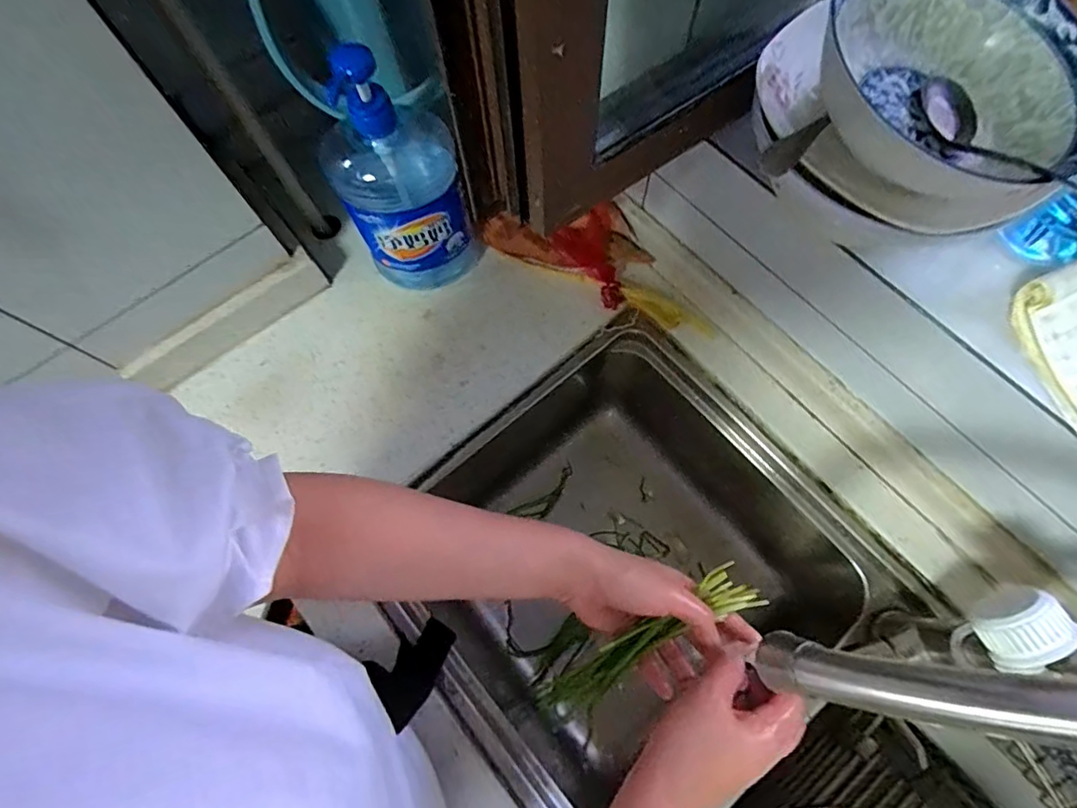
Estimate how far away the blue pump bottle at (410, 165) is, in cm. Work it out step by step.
Edges: (331, 48), (461, 277)
Physical size ≈ 26.1 cm
Apparent size = √((461 - 331)² + (277 - 48)²) = 263 px
Focal length ≈ 550 px
Distance from the camera = focal length · physical size / apparent size = 550 · 26.1 / 263 = 54.6 cm
